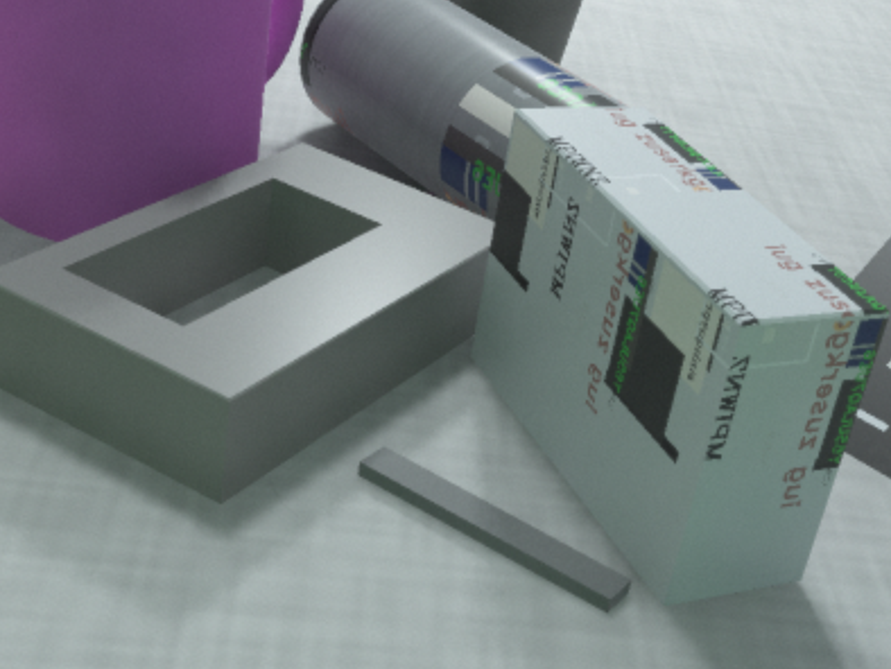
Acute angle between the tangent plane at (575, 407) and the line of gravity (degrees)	0
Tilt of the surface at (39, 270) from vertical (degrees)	90
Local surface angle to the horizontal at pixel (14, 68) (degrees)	90
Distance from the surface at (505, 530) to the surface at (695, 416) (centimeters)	5.3
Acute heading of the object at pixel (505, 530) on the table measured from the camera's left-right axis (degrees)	36
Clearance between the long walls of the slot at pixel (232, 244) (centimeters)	3.6
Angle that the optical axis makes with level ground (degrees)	29
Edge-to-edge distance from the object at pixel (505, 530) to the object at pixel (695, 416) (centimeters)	0.5
